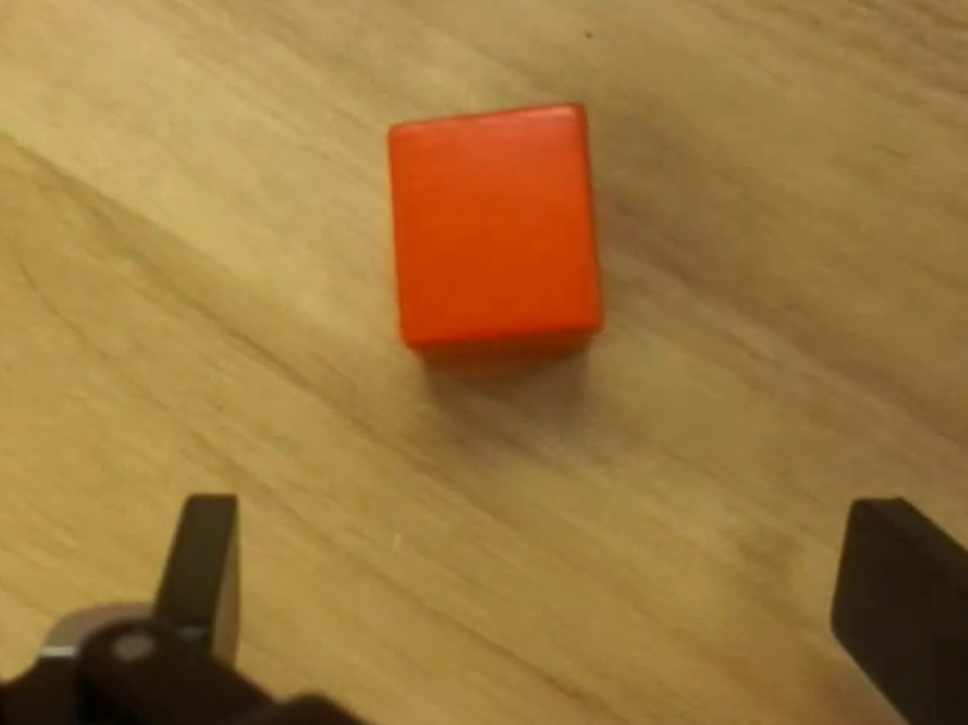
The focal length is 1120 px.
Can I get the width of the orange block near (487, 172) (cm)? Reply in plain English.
The physical width of the orange block near (487, 172) comes out to 2.7 cm.
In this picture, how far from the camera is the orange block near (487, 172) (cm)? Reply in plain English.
The image puts the orange block near (487, 172) at a depth of 15.6 cm.
